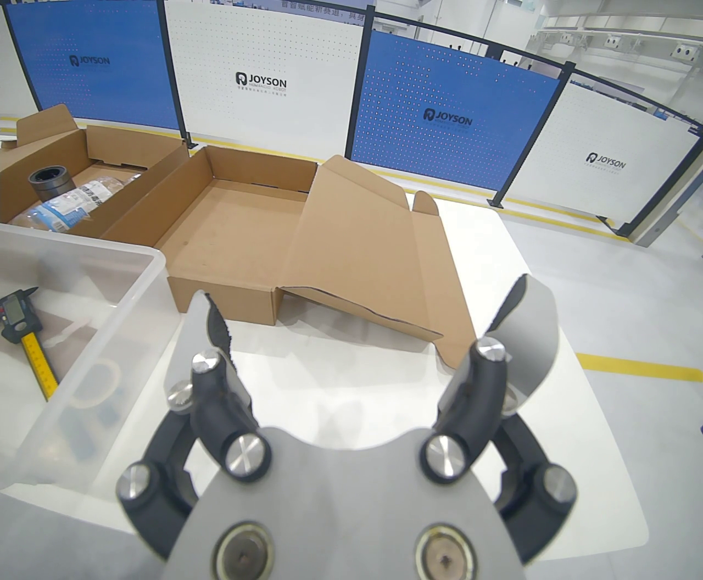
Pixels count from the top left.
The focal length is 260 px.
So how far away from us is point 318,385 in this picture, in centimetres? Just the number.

28.0

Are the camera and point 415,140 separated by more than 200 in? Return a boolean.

False

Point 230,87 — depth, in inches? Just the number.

81.4

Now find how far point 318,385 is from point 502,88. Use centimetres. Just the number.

254.3

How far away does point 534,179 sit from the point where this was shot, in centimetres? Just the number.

237.0

